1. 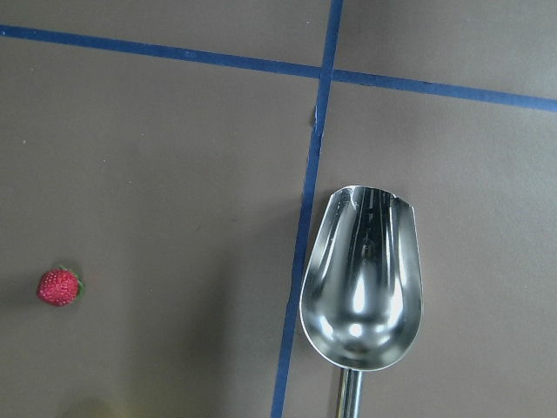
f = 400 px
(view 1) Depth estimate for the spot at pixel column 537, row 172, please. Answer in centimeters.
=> 35.0
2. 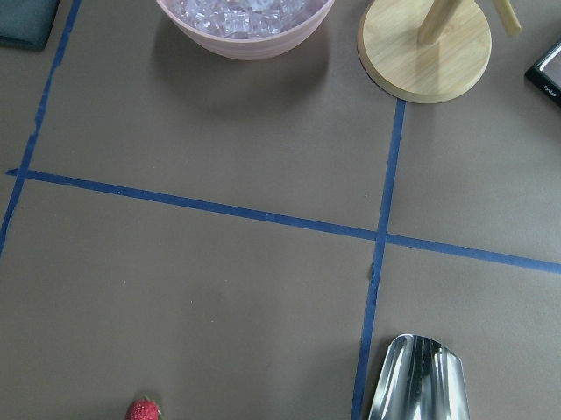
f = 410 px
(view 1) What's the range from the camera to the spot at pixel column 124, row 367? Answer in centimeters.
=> 35.9
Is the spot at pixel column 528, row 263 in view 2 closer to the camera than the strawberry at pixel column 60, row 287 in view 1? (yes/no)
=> No
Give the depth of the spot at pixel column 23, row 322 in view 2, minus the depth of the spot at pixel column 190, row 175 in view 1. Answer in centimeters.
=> 6.4
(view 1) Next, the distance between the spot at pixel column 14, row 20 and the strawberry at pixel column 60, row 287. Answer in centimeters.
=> 23.7
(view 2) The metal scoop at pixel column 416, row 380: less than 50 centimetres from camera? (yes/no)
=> Yes
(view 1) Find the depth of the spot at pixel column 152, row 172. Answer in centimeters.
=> 35.3
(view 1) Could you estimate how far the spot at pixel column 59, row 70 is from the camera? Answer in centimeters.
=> 35.1
